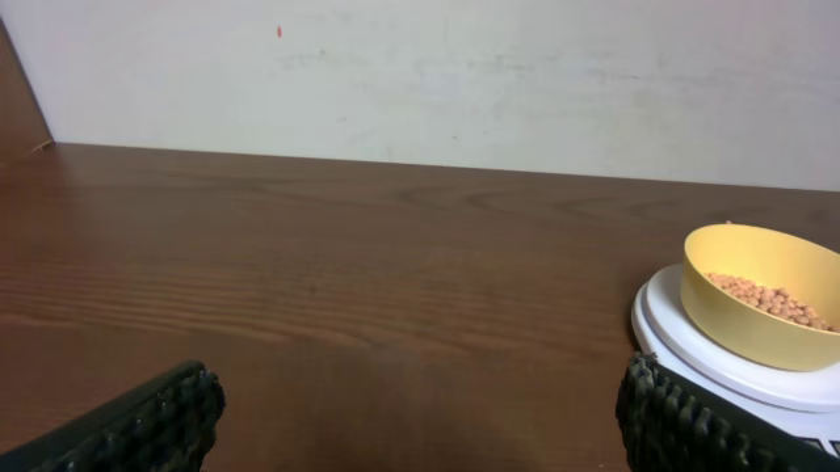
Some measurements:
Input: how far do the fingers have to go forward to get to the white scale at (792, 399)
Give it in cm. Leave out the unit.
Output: 11.6
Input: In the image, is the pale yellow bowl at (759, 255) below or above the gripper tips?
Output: above
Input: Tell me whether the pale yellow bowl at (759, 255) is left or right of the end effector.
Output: right
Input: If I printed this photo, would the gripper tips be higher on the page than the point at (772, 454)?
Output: yes
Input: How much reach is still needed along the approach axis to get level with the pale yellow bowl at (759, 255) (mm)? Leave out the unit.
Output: 222
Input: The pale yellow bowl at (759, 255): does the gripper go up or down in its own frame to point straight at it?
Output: down
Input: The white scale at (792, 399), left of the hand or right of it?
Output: right
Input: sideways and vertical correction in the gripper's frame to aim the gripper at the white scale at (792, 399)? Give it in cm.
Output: 22.3 to the right / 12.9 down
